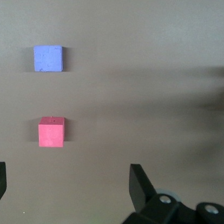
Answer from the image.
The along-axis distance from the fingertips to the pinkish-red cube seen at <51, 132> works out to 347 mm.
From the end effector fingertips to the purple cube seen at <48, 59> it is 354 mm.
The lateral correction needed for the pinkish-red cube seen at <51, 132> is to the left.
